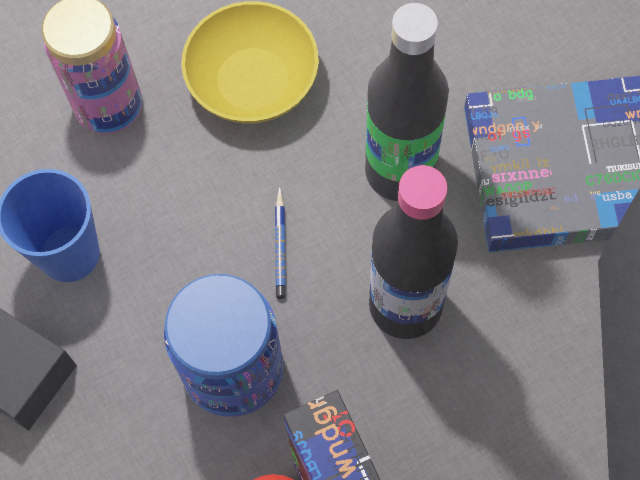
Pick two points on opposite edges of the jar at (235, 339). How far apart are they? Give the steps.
Physical span ≈ 7.9 cm
Edges: (176, 369), (275, 320)
Span in the image = √((275 - 176)² + (369 - 320)²) = 110 px
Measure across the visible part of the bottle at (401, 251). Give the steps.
Physical span ≈ 5.7 cm
Edges: (372, 249), (455, 255)
Span in the image = √((455 - 372)² + (255 - 249)²) = 83 px
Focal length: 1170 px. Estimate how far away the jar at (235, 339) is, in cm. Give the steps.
Depth = focal length · physical span / span in the image = 1170 · 7.9 / 110 = 84.0 cm
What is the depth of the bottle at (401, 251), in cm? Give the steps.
Depth = focal length · physical span / span in the image = 1170 · 5.7 / 83 = 80.3 cm
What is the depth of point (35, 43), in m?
1.05
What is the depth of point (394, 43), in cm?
79.3
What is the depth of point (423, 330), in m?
0.93
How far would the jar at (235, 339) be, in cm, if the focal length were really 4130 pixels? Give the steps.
Depth = focal length · physical span / span in the image = 4130 · 7.9 / 110 = 296.6 cm
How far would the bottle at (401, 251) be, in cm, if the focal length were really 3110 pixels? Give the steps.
Depth = focal length · physical span / span in the image = 3110 · 5.7 / 83 = 213.6 cm
